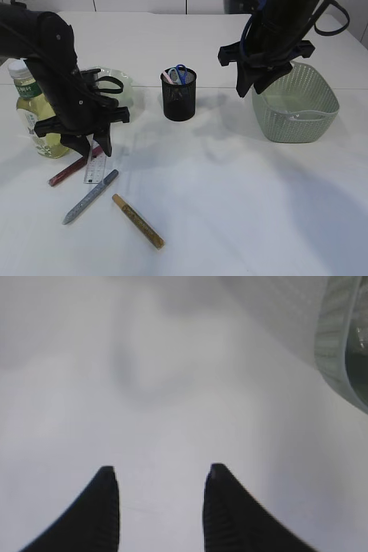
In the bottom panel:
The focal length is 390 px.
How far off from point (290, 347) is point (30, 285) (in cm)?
19.7

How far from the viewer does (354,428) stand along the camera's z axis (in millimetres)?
293

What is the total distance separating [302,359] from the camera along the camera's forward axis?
287 mm

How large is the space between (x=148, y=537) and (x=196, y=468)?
0.07 meters

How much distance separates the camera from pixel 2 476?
308 mm

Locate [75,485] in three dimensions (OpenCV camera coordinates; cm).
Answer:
(-8.5, 5.6, 30.7)

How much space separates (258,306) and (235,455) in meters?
0.11

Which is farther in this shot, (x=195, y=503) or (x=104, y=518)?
(x=195, y=503)

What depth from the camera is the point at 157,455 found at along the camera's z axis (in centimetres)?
30.1

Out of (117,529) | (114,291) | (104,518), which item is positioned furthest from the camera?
(114,291)

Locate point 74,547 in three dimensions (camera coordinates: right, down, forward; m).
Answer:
(-0.021, 0.026, 0.076)

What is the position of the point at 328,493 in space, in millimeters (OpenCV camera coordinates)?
(106, 58, 300)

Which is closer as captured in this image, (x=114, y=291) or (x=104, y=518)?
(x=104, y=518)

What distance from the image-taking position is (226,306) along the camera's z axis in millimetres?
283

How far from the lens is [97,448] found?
302 mm

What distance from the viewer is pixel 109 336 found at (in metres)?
0.29

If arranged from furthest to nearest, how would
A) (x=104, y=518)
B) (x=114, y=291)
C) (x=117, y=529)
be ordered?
(x=114, y=291) > (x=117, y=529) > (x=104, y=518)

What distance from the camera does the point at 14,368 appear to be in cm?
29.5

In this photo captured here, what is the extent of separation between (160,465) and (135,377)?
0.07 m

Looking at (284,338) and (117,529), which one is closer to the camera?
(117,529)

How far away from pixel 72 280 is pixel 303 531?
0.25 metres

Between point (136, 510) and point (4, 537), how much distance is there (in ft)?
0.36

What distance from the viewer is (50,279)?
28.4 cm
